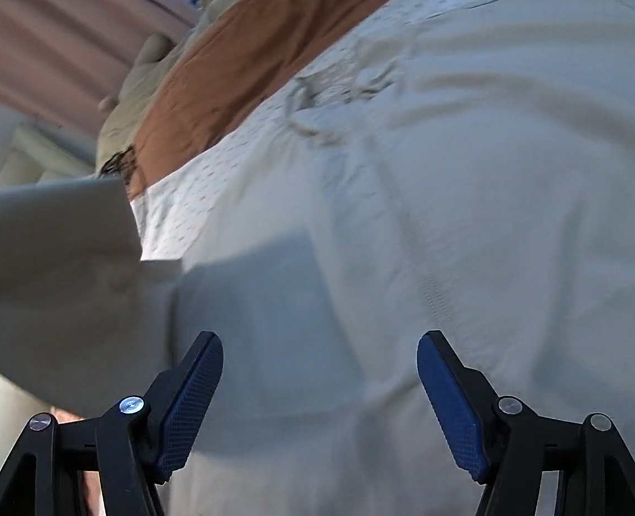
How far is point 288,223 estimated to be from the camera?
1.077 ft

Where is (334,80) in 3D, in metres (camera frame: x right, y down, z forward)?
(0.022, -0.231, 0.403)

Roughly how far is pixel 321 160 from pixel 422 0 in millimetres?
295

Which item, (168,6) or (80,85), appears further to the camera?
(80,85)

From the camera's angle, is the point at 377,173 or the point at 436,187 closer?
the point at 436,187

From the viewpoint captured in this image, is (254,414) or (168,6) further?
(168,6)

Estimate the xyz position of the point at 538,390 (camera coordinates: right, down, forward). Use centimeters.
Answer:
(10.6, 6.4, 13.0)

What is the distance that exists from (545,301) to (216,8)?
2.447ft

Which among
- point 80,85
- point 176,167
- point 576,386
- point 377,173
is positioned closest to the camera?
point 576,386

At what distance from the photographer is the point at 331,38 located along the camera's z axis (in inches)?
19.06

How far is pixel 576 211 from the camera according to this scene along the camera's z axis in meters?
0.148

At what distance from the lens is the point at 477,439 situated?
6.5 cm

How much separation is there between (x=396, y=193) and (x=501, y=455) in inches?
8.40

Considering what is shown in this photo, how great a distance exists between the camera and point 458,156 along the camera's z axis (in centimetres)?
22.3

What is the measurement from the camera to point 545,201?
0.540ft

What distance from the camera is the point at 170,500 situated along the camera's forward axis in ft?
0.865

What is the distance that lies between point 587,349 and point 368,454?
5.20 inches

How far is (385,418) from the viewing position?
17.9cm

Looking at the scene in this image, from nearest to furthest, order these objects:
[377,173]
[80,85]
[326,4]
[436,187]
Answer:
1. [436,187]
2. [377,173]
3. [326,4]
4. [80,85]

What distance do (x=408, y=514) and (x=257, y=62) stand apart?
25.89 inches

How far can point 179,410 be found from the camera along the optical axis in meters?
0.077

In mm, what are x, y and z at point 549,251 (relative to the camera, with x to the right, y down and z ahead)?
(125, -3, 154)

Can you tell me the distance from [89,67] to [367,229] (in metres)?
1.538
